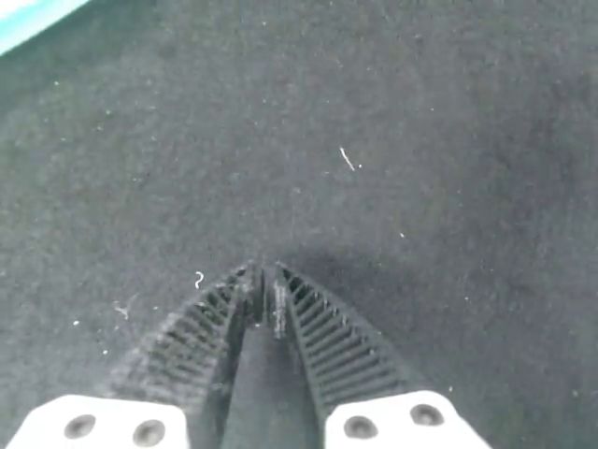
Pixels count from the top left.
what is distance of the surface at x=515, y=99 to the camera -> 15.6cm
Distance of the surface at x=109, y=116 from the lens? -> 14.0cm
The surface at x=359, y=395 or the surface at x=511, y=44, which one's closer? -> the surface at x=359, y=395
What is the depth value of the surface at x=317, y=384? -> 8.6cm
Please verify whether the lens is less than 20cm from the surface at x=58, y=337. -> yes
